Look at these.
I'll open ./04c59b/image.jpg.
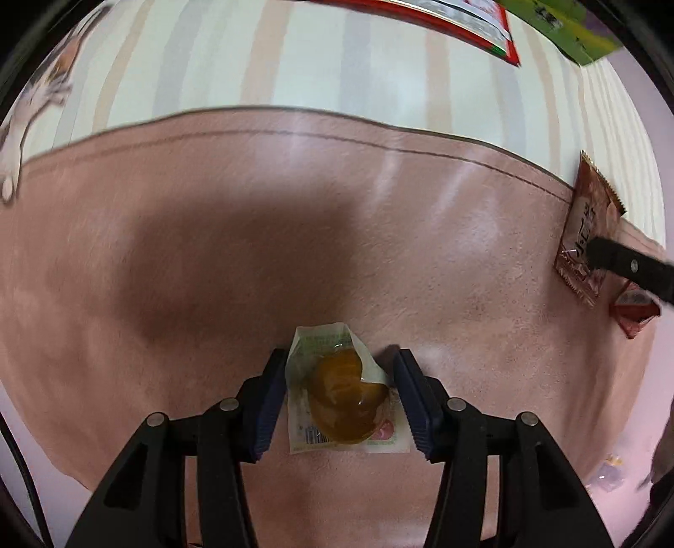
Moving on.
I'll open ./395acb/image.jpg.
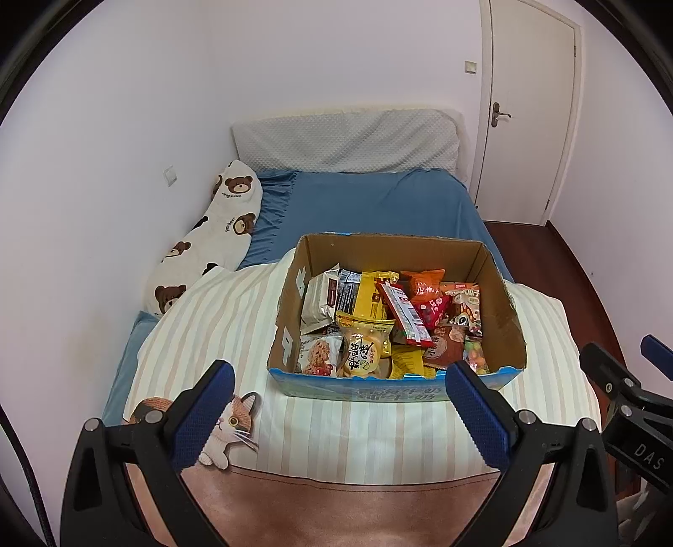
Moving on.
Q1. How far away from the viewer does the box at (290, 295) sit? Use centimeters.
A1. 39.6 centimetres

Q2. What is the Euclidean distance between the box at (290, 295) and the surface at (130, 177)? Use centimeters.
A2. 99.7 centimetres

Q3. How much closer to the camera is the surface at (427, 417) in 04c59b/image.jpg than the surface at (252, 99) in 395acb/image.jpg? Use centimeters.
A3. 134.0 centimetres

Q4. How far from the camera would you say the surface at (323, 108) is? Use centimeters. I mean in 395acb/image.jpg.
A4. 146.3 centimetres

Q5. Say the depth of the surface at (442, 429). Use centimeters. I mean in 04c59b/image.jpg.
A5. 6.1 centimetres

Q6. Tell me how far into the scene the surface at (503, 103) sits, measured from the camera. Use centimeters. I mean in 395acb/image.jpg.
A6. 120.7 centimetres

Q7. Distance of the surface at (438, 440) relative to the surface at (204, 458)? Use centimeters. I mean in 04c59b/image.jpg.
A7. 6.1 centimetres

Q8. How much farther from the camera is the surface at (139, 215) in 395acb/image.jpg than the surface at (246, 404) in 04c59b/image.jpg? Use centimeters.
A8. 76.8 centimetres

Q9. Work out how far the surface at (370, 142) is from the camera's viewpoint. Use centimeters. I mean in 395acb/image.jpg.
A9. 153.4 centimetres

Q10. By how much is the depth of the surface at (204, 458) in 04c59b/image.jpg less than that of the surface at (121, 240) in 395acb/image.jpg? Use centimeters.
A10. 69.7 centimetres

